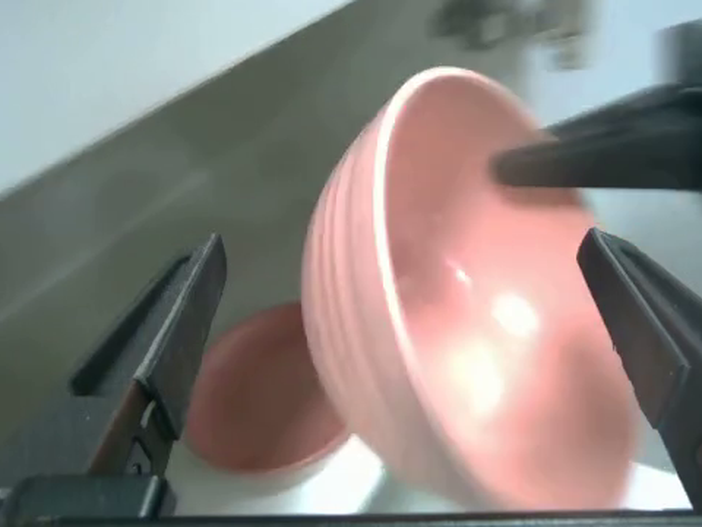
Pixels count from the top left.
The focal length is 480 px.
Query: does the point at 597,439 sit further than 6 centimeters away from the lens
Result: yep
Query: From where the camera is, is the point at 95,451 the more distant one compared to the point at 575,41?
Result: nope
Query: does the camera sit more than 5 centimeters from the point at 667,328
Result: yep
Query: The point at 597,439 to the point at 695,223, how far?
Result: 25.4 centimeters
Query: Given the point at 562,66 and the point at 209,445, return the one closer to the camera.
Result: the point at 562,66
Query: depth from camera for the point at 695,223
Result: 33.1 centimeters
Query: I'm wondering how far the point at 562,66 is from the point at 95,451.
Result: 32.5 centimeters
